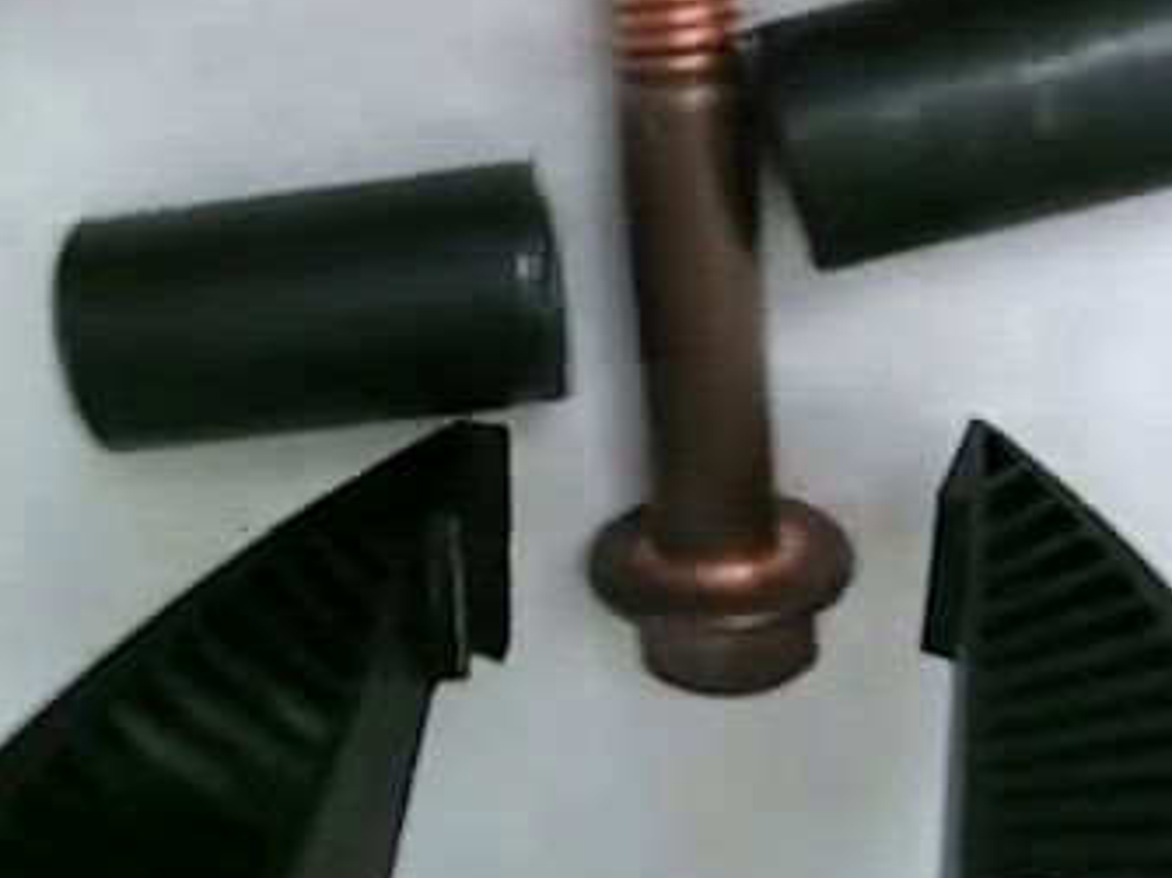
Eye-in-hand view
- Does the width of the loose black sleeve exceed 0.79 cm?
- yes
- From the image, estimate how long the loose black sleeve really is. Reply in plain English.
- Best guess, 3.8 cm.
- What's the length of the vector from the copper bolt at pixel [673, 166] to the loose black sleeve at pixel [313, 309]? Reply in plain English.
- They're about 2.8 cm apart.
